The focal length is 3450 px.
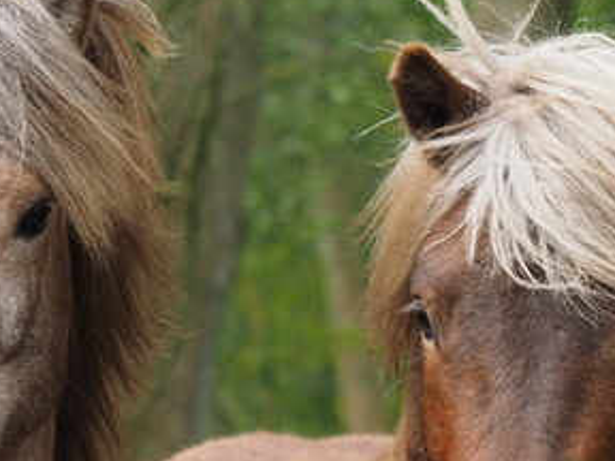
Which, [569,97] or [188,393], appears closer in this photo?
[569,97]

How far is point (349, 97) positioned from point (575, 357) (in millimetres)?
12575

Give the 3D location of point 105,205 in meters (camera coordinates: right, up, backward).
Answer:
(-0.37, 0.05, -6.40)

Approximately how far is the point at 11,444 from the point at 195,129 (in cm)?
807

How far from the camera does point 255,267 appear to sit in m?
27.6

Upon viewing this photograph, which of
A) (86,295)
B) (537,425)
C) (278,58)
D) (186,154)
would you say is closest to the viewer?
(537,425)

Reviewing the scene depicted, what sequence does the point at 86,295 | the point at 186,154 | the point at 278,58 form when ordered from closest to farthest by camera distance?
the point at 86,295 < the point at 186,154 < the point at 278,58

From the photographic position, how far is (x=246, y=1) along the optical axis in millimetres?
14699

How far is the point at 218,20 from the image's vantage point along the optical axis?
14331 millimetres

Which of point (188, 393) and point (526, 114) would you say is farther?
point (188, 393)

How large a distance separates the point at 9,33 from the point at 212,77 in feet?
26.3

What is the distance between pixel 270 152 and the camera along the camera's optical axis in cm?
2260

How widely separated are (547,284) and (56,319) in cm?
99

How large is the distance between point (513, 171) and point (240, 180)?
9.48 metres

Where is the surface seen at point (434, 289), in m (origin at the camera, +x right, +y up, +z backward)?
(0.23, -0.10, -6.16)

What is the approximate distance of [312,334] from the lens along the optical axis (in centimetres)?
2412

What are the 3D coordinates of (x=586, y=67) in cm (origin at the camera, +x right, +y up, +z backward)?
(54, 31, -670)

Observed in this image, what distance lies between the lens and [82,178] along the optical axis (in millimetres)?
6264

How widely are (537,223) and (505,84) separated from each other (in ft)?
2.50

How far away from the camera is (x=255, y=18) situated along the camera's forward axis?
14941 mm

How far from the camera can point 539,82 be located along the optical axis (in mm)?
6675

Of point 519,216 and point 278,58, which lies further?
point 278,58

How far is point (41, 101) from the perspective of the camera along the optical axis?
622cm
